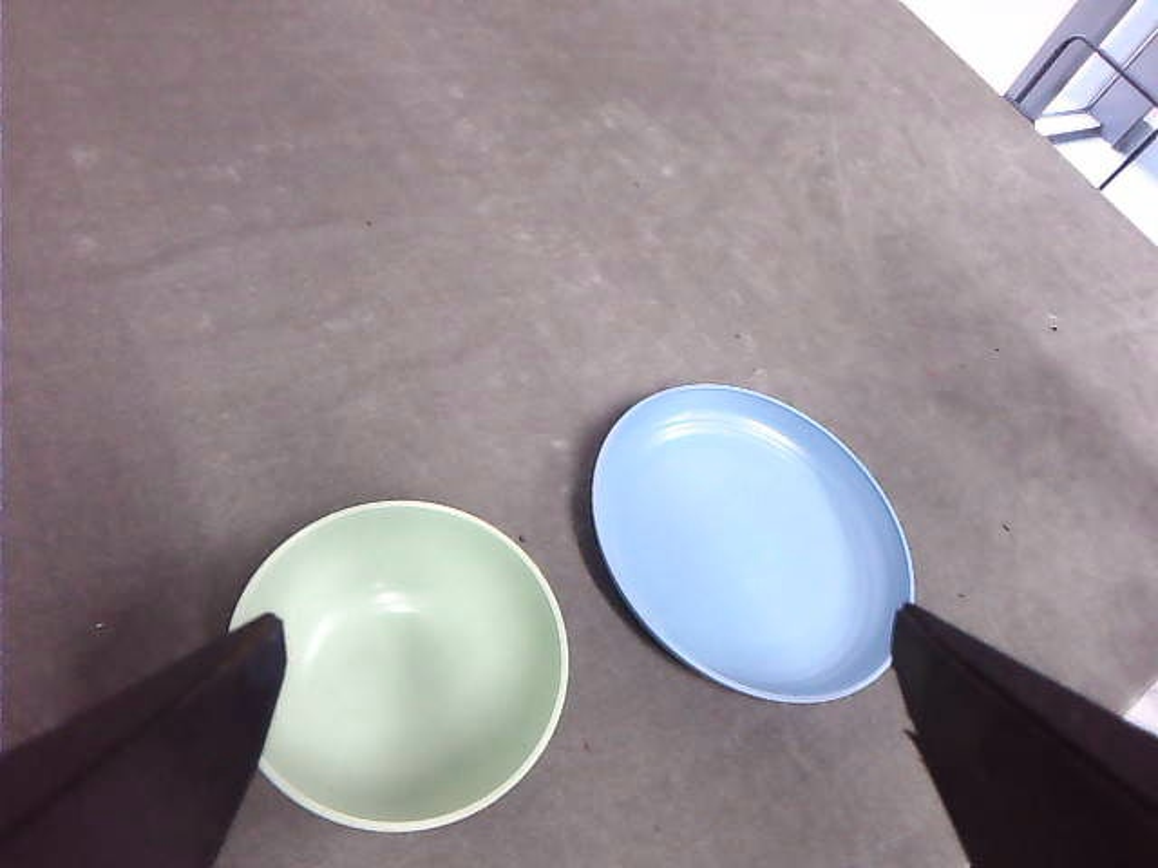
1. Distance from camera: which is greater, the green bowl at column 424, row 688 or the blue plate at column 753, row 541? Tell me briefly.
I think the blue plate.
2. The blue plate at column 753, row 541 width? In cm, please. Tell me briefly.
Looks like 19.8 cm.
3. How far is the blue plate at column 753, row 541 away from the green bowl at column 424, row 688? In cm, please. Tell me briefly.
20.9 cm
